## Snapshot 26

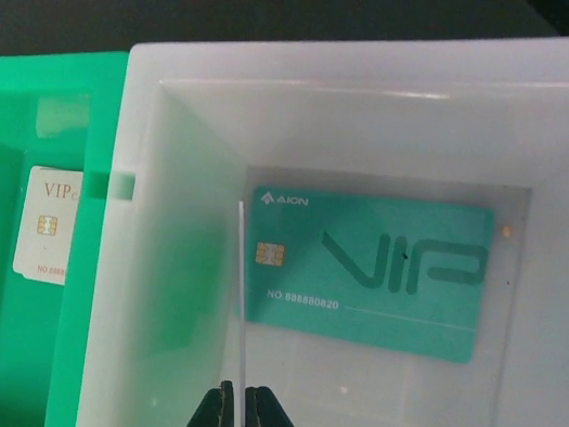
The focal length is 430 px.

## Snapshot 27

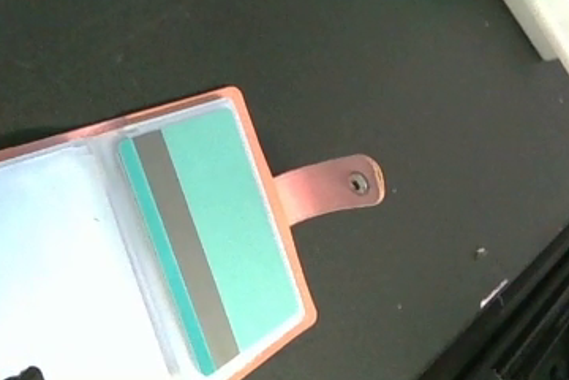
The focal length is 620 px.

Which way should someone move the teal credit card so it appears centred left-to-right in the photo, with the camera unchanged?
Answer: right
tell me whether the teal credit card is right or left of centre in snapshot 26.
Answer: right
